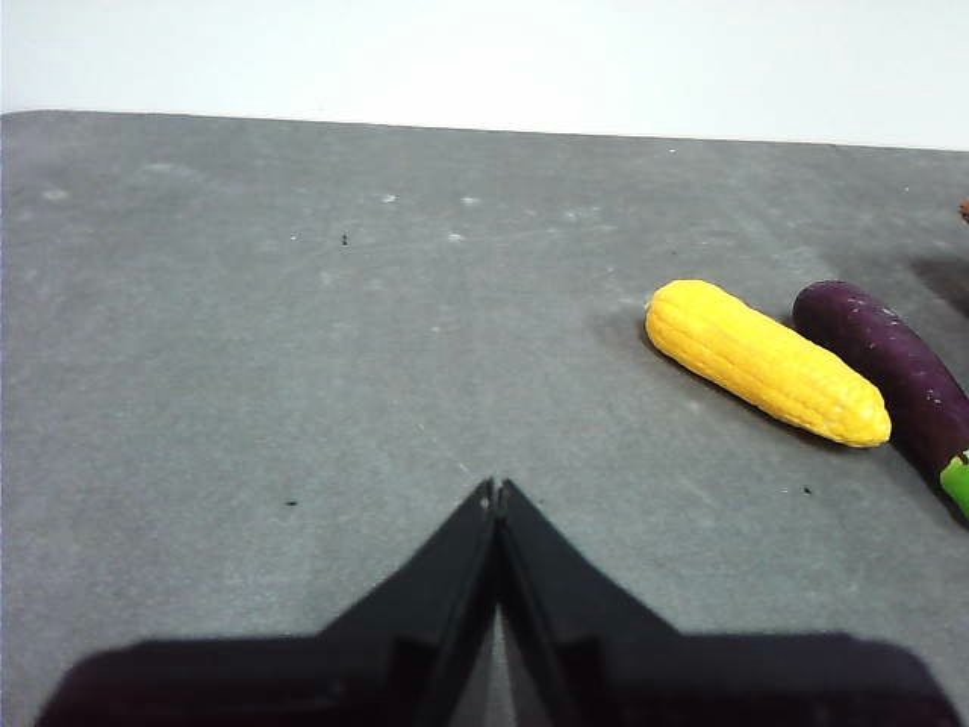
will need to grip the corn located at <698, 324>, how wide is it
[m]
About 0.041 m across.
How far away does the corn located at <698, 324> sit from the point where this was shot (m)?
That's 0.355 m.
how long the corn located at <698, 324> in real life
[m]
Around 0.132 m, longest side.
